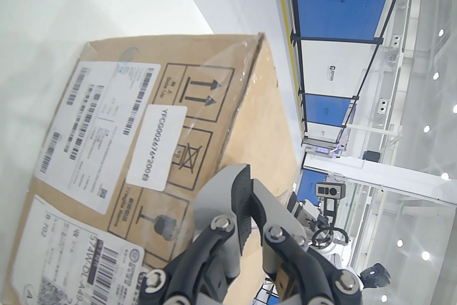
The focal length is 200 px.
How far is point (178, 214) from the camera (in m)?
0.099
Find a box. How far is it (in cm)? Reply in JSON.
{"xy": [151, 115], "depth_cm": 11.7}
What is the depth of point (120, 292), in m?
0.099
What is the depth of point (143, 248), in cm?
10.0
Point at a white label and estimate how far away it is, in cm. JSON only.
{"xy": [89, 139], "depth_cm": 12.8}
